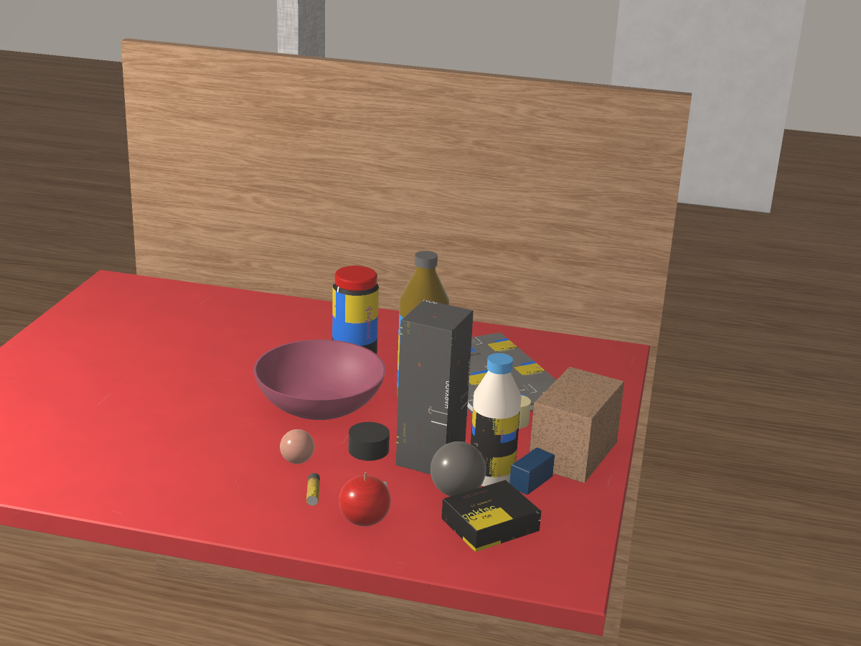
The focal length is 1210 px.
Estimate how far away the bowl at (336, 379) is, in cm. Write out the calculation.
Actual size: about 17.0 cm
Edge pixels: (256, 379), (382, 379)
Size in the image = 382 - 256 = 126 px
Distance from the camera = focal length * actual size / size in the image = 1210 * 17.0 / 126 = 163.3 cm
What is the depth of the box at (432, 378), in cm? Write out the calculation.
Actual size: about 21.2 cm
Edge pixels: (427, 473), (437, 303)
Size in the image = sqrt((437 - 427)^2 + (473 - 303)^2) = 170 px
Distance from the camera = focal length * actual size / size in the image = 1210 * 21.2 / 170 = 150.9 cm
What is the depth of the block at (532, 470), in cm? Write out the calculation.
Actual size: about 6.5 cm
Edge pixels: (512, 485), (554, 454)
Size in the image = sqrt((554 - 512)^2 + (485 - 454)^2) = 52 px
Distance from the camera = focal length * actual size / size in the image = 1210 * 6.5 / 52 = 151.2 cm
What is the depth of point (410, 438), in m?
1.48
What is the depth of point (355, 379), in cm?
167.3
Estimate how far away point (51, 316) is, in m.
1.85
